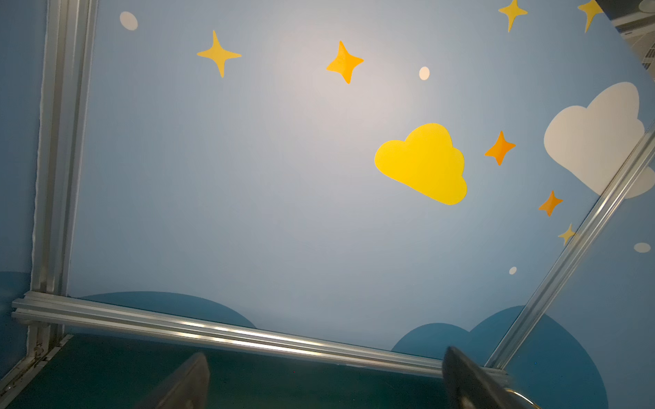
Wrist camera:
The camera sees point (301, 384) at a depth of 20.0 inches.
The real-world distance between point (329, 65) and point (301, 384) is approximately 24.3 inches.
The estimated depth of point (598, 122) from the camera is 23.4 inches.
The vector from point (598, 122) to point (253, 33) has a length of 31.2 inches.
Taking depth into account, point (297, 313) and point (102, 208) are 16.4 inches apart.
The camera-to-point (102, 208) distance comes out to 15.1 inches.
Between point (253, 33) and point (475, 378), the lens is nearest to point (475, 378).
